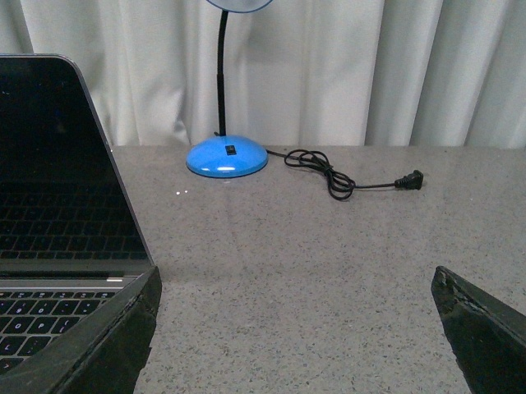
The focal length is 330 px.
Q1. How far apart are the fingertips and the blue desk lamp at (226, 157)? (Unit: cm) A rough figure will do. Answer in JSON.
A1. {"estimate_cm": 45}

